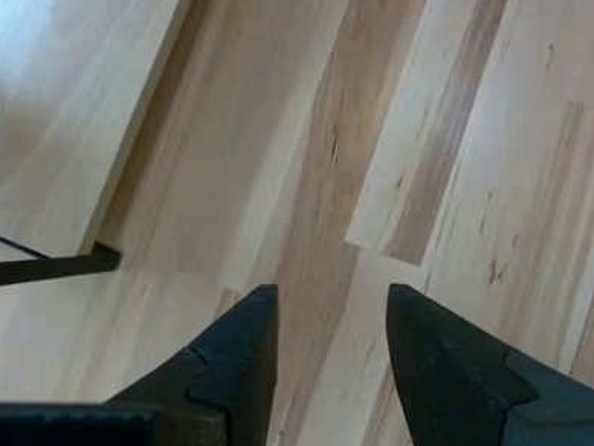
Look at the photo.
How far does the camera sit from the spot at 316,199? 28.3 centimetres
What's the depth to the spot at 374,223? 27.7 centimetres
How far off is the spot at 342,61 from whoever took this picture? 29.2 centimetres
Work out how far the spot at 129,98 is from the camera's viewpoint. 26.0 centimetres
Estimate, in the real 3D scene, the distance from the spot at 368,159 to the spot at 129,240. 14.9 centimetres
Where along the depth axis is the spot at 368,159, counting from the camera? 28.2 centimetres
Guess how far the spot at 129,240 is from the lens. 29.5 centimetres
In this photo, does the spot at 6,439 lie less than 1.7 centimetres from the point the shot was taken from? no
